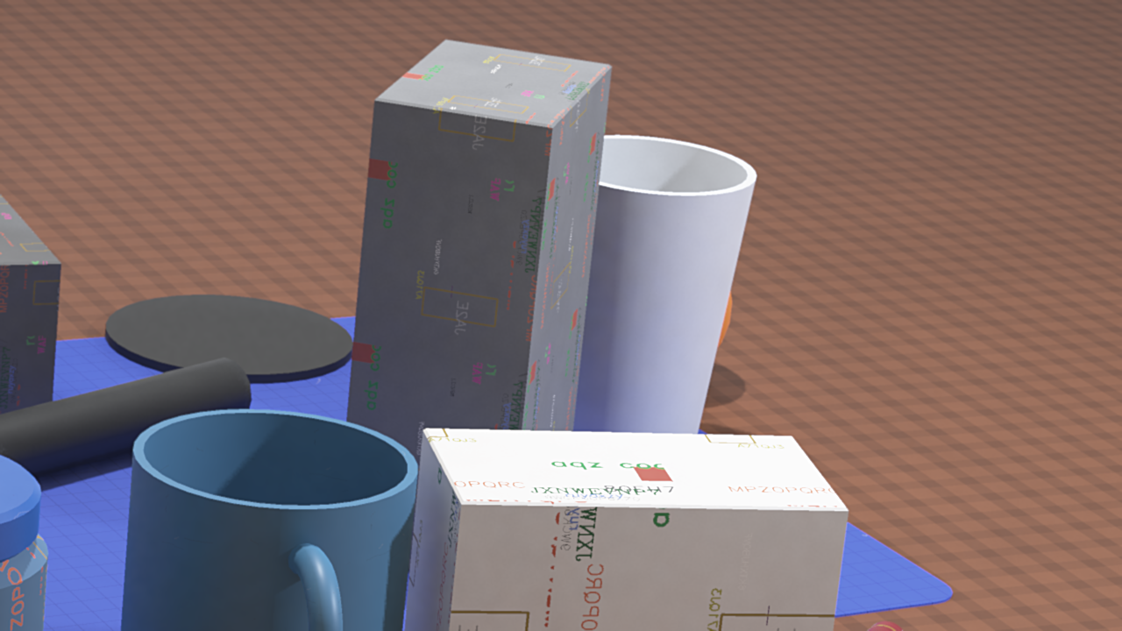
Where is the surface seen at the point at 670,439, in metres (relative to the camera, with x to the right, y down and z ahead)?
(0.034, 0.039, 1.244)

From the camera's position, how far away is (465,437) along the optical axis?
1.23 meters

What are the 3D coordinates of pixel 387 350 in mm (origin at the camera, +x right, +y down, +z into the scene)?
(-58, 12, 1314)

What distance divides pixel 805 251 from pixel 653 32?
15.47 inches

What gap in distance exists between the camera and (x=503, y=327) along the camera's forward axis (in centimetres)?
130.3

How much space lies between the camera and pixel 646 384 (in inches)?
56.31

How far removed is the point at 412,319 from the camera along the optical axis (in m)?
1.31

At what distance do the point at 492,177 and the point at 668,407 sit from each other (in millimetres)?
179

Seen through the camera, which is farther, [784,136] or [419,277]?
[784,136]

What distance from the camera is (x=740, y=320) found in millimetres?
1645

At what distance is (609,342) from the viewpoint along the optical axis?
56.10 inches

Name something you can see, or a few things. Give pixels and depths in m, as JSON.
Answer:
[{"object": "cup", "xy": [658, 283], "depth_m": 1.414}]

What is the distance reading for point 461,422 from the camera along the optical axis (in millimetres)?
1315

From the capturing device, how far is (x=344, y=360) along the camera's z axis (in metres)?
1.53

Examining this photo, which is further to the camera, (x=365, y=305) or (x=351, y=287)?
(x=351, y=287)

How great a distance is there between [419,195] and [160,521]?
0.592 ft

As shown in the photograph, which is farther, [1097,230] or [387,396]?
[1097,230]

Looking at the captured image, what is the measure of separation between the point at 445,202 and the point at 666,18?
87.2 cm
